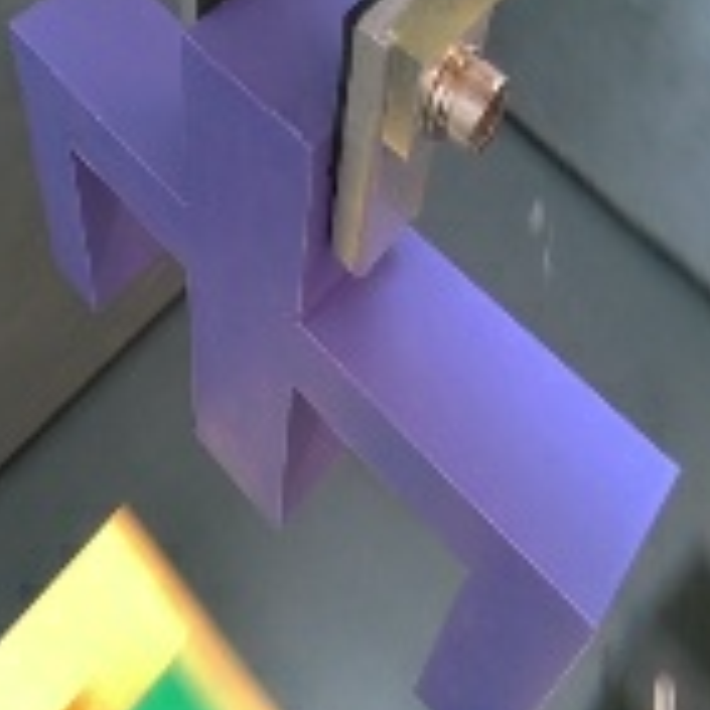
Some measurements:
What's the range from the camera to the point at <224, 319>?
1: 102 mm
2: 33 mm
3: 58 mm
4: 178 mm
4: 178 mm
Compare the depth of the point at <355, 657> and the point at <566, 606>; which is closer to the camera?
1: the point at <566, 606>
2: the point at <355, 657>
1: the point at <566, 606>
Can you tell how far the point at <697, 118> is from the camera?
1: 135 mm
2: 270 mm
3: 544 mm
3: 544 mm
Please tell me whether the point at <27, 551> or the point at <395, 73> is farther from the camera.
1: the point at <27, 551>
2: the point at <395, 73>
1: the point at <27, 551>
Give me the range from the camera to the point at <370, 526>.
1: 725 mm
2: 426 mm
2: 426 mm
What distance separates the point at <566, 606> from the point at <370, 526>?
1: 547 mm
2: 290 mm
2: 290 mm
